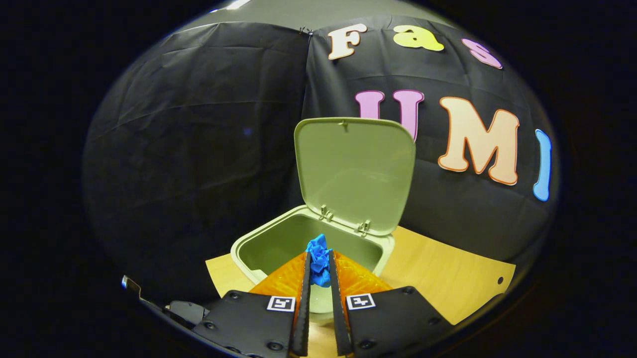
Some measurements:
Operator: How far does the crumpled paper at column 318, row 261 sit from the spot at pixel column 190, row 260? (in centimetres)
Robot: 93.9 cm
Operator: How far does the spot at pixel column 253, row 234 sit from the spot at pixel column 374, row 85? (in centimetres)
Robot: 73.7 cm
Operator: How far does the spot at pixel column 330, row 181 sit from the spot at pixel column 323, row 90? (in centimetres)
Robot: 68.2 cm
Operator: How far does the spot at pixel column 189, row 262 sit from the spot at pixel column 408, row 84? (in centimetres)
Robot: 141.7 cm
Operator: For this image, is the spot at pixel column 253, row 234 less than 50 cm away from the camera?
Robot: yep
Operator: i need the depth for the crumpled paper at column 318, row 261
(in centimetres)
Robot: 13.3 cm
